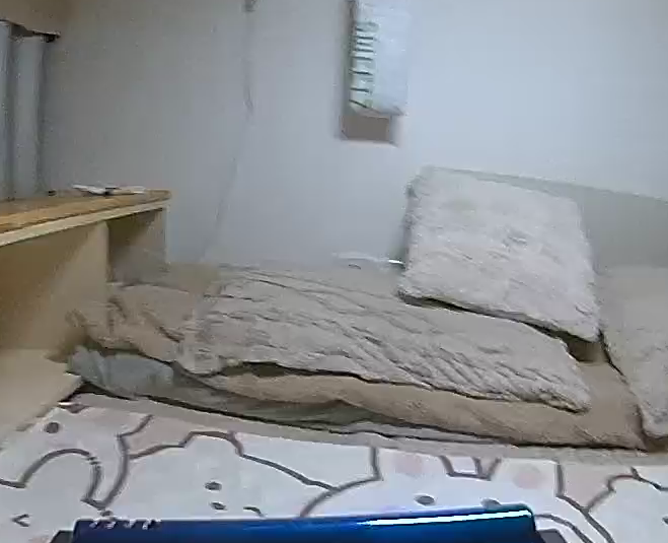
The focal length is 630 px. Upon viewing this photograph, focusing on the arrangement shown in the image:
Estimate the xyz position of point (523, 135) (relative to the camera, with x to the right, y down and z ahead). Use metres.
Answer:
(0.408, -0.302, 1.287)

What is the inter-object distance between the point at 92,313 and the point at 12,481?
52.4cm

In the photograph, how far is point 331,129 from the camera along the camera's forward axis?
53.43 inches

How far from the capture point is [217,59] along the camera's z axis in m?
1.371

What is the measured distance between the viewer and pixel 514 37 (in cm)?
125.4

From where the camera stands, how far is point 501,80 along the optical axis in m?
1.276

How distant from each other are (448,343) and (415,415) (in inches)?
5.20

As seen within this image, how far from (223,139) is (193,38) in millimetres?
262

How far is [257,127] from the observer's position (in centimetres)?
138.1

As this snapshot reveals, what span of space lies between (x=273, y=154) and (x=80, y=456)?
84.6 cm

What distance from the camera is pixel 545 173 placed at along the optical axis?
1291 mm

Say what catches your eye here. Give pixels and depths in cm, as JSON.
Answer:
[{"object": "bunny-print rug", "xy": [410, 478], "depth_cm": 79.3}]

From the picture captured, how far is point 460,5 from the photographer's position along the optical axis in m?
1.261

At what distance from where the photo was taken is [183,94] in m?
1.396

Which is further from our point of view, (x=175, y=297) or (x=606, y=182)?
(x=606, y=182)

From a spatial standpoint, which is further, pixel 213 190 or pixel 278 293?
pixel 213 190

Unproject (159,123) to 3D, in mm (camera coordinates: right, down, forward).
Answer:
(-407, -361, 1416)

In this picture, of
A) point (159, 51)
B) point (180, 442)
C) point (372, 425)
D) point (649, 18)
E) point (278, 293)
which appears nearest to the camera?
point (180, 442)
